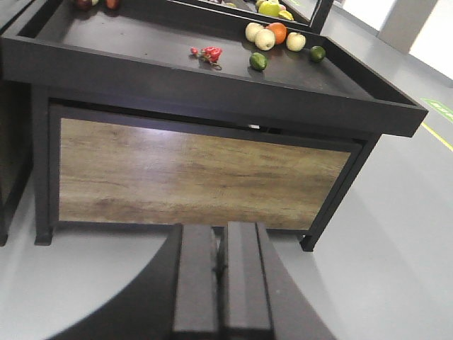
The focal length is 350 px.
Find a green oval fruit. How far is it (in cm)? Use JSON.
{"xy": [258, 61], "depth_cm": 116.0}
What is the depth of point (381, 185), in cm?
211.9
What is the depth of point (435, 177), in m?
2.388
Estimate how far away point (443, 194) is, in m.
2.210
